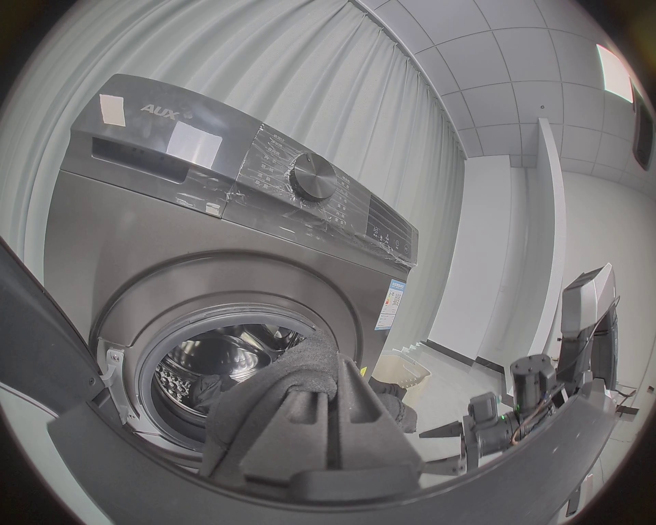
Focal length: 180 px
<question>Which is closest to the camera between the surface at (379, 337) and the surface at (324, 119)?</question>
<answer>The surface at (379, 337)</answer>
<question>For this image, is the surface at (428, 187) less than 2 metres away from the camera? Write 1 for yes and 0 for no.</question>
<answer>1</answer>
<question>How far from the camera would you say the surface at (334, 247) is (meters)?</question>
<answer>0.242 metres</answer>
<question>Determine whether the surface at (182, 173) or the surface at (447, 189) is closer to the camera.</question>
<answer>The surface at (182, 173)</answer>
<question>In this image, is the surface at (403, 192) over 0.7 metres away from the camera? Write 1 for yes and 0 for no.</question>
<answer>1</answer>
